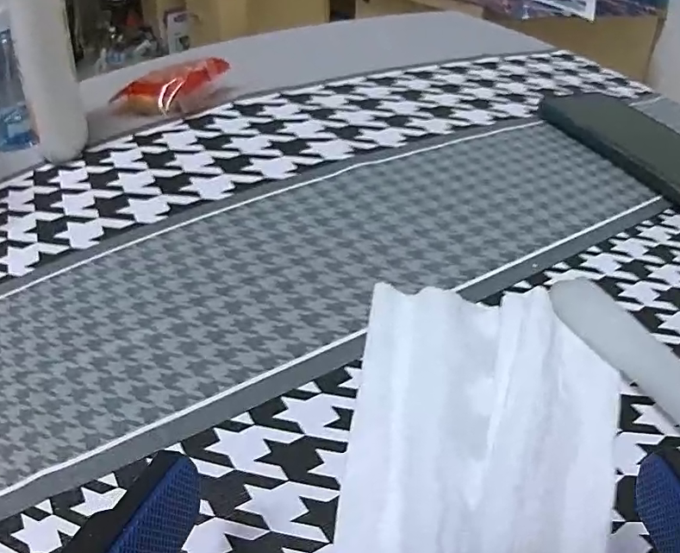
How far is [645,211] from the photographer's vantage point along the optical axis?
24.9 cm

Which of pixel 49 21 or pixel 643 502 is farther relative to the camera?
pixel 49 21

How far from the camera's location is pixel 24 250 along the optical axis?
235 millimetres

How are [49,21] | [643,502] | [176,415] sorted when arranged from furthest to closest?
1. [49,21]
2. [176,415]
3. [643,502]

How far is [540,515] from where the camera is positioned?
12.2cm

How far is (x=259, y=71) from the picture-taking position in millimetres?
405

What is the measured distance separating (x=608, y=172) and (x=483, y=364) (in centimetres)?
17.9

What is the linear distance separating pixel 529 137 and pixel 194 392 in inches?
9.88

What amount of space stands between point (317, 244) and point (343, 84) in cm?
19.4

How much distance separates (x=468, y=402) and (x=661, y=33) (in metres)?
1.14

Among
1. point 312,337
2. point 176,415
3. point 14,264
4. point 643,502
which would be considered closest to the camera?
point 643,502

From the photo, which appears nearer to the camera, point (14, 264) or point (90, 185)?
point (14, 264)

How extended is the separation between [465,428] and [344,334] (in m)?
0.06

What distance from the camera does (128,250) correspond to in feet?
0.75

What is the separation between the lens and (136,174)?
284mm

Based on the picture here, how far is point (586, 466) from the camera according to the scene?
0.454 ft

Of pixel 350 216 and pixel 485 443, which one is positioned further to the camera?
pixel 350 216

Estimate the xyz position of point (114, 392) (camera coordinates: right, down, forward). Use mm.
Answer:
(-80, 39, 170)

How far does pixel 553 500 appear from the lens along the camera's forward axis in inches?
5.02

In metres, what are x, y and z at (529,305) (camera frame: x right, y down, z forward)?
(0.070, 0.011, 0.188)

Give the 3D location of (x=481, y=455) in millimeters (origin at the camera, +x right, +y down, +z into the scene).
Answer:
(40, 52, 145)

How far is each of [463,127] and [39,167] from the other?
276 mm

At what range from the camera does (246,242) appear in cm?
23.1
